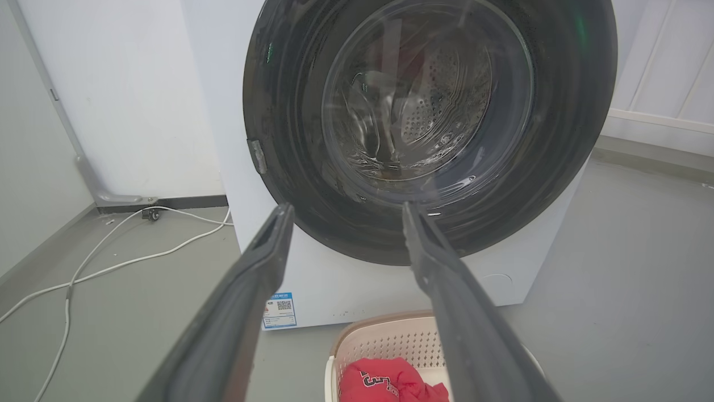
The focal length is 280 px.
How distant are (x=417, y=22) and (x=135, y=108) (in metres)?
0.968

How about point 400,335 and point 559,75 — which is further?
point 400,335

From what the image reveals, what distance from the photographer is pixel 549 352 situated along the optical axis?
580 millimetres

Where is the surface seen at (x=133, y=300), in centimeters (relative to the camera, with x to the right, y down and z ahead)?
(-59.0, 26.3, 71.9)

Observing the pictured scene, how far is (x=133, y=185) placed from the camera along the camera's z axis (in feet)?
3.405

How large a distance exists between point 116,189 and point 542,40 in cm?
136.4

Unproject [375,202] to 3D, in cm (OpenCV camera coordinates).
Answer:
(3.0, 0.1, 45.8)

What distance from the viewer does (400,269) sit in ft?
1.806

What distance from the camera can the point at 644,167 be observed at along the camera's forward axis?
4.208 ft

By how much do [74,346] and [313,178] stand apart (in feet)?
2.345

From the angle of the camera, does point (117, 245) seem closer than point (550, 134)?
No

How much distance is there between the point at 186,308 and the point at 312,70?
677 millimetres

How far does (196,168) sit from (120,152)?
262mm

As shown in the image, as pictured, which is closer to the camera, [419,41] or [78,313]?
[419,41]

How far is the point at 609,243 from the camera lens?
0.846 metres

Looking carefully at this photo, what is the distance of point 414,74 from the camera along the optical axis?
0.423m

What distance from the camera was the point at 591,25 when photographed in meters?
0.319

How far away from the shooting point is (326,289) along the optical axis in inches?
22.04

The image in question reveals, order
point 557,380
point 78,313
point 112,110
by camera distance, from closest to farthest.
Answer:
point 557,380 < point 78,313 < point 112,110

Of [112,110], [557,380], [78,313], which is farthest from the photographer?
[112,110]

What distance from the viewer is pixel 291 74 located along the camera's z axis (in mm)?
334

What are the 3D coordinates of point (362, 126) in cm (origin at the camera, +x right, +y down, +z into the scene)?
(1.0, -12.2, 45.4)

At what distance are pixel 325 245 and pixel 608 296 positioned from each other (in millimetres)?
742
